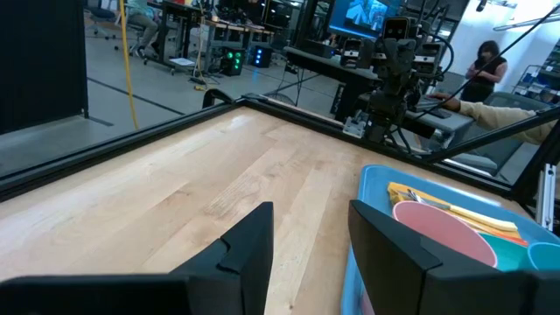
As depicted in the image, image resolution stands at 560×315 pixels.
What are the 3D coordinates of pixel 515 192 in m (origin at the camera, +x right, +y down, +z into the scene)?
(0.554, 0.075, 0.665)

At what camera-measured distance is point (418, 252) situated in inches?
2.56

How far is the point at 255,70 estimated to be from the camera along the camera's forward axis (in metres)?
4.702

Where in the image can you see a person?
[486, 71]

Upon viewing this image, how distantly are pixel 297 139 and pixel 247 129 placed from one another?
0.394ft

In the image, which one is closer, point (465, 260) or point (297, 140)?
point (465, 260)

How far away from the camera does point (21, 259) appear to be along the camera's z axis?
237mm

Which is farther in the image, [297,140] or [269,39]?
[269,39]

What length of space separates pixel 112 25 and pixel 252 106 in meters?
5.265

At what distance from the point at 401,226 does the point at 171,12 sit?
4.253 metres

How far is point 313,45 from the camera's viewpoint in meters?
1.288

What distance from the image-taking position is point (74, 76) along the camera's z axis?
219.4 centimetres

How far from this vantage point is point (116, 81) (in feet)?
10.371

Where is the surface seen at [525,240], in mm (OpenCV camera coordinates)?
(430, 141, 495)

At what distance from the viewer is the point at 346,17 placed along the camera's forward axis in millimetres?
1240

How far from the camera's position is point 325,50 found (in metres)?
1.280

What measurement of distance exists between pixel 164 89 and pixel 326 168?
10.455ft

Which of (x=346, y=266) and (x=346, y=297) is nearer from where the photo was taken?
(x=346, y=297)
